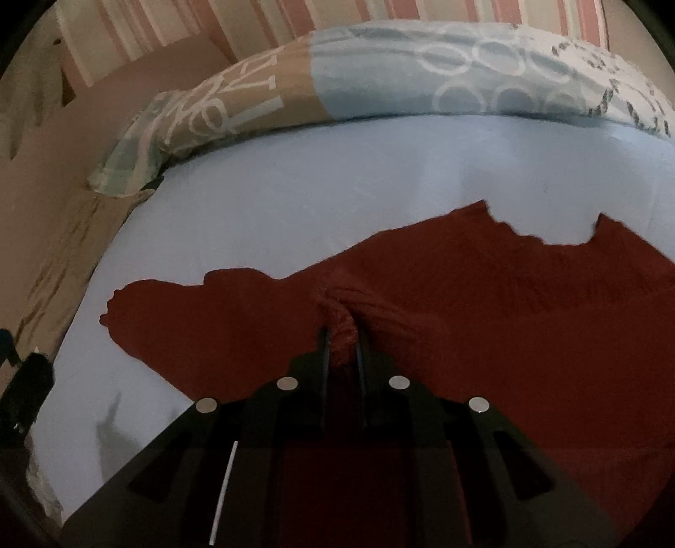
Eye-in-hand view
Question: What depth does the camera see the spot at pixel (414, 192) at? [cm] A rough figure will do. Just the number.
Answer: 25

Question: What depth does the camera see the spot at pixel (165, 248) at? [cm] A rough figure will do. Just the number.
Answer: 35

Question: What depth does the camera see the spot at pixel (159, 454) at? [cm] A rough figure will do. Just the number.
Answer: 4

Question: What depth does the camera see the spot at pixel (174, 145) at? [cm] A rough figure will do. Just the number.
Answer: 59

